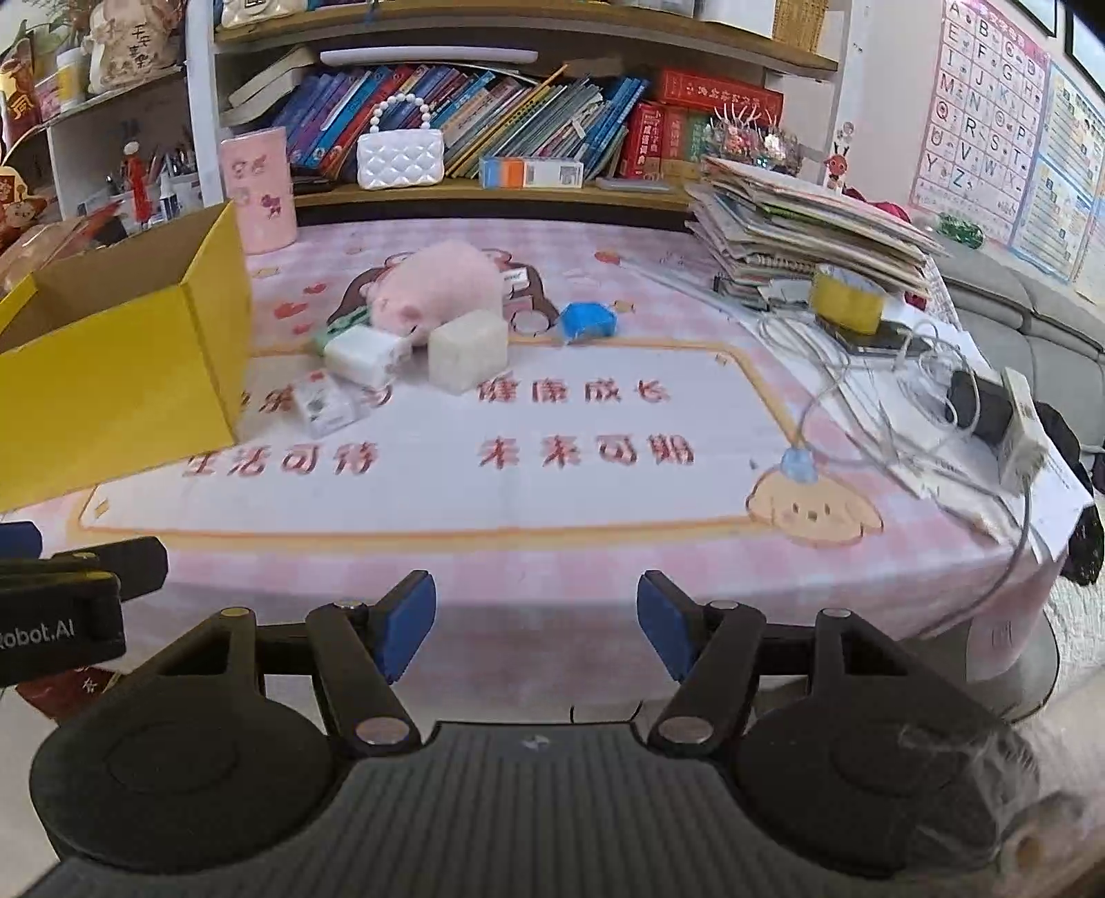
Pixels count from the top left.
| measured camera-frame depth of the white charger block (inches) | 13.9 |
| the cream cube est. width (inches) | 2.5 |
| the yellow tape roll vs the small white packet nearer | small white packet |
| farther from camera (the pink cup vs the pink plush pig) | pink cup |
